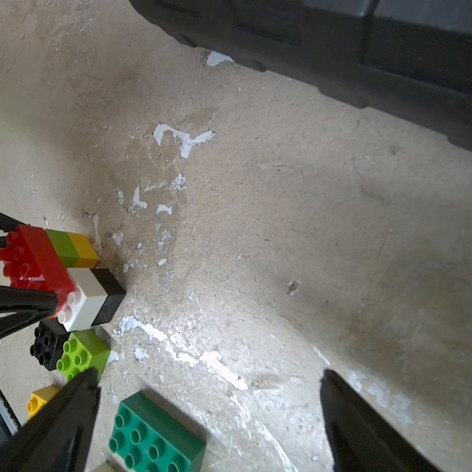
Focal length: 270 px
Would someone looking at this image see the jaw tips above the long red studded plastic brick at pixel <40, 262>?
no
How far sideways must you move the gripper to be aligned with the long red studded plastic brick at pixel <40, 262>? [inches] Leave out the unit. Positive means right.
-4.6
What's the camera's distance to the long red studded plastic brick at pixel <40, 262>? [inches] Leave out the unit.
7.4
